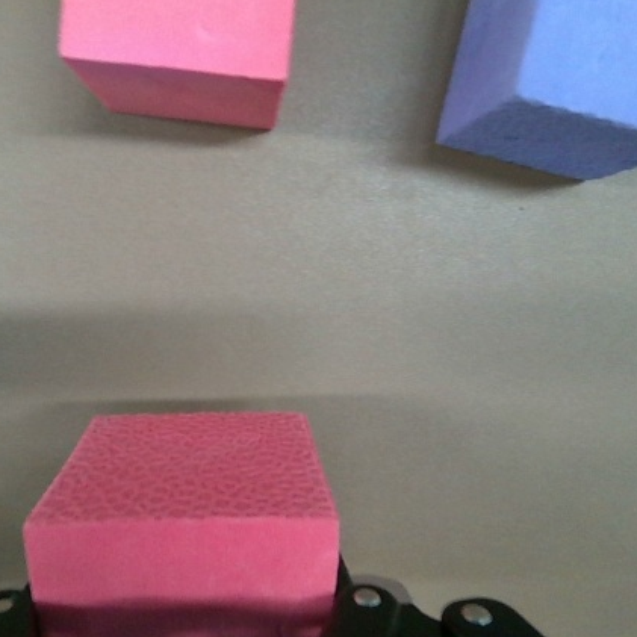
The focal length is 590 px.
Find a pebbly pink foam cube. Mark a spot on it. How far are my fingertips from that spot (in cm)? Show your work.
Where the fingertips would meet: at (199, 539), depth ~ 16.4 cm
Pebbly pink foam cube: at (182, 40), depth ~ 14.9 cm
Ahead = object depth - fingertip depth = 14.9 - 16.4 = -1.5 cm
Right of the fingertips ~ -0.3 cm
Down from the fingertips ~ -13.3 cm
Total distance = sqrt(ahead**2 + right**2 + down**2) = sqrt((-1.5)**2 + (-0.3)**2 + (-13.3)**2) = 13.4 cm
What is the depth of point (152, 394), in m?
0.218
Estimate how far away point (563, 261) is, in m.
0.212
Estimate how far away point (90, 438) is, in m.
0.148
